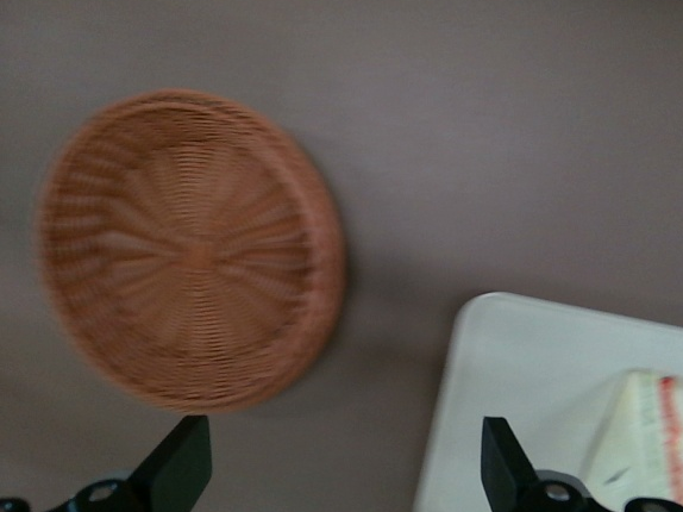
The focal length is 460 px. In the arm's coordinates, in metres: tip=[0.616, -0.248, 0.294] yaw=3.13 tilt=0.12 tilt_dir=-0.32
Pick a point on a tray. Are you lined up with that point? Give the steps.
Tray: pixel (511, 375)
Going straight down, the gripper lands at: (403, 289)
Gap right in the image ≈ 0.104 m
Gap up in the image ≈ -0.084 m
Image right, in the arm's axes = (cos(yaw), sin(yaw)) = (cos(3.13), sin(3.13)) = (-1.000, 0.012)
Image up, in the arm's axes = (-sin(yaw), cos(yaw)) = (-0.012, -1.000)
Move = gap right × image right + gap up × image up = 0.104 × (-1.000, 0.012) + (-0.084) × (-0.012, -1.000) = (-0.103, 0.085) m
Goal = tip + move = (0.616, -0.248) + (-0.103, 0.085) = (0.513, -0.163) m
Length of the move = √((-0.103)² + 0.085²) = 0.134 m
Lined up (within 0.02 m)? 0.134 ≥ 0.02, so no
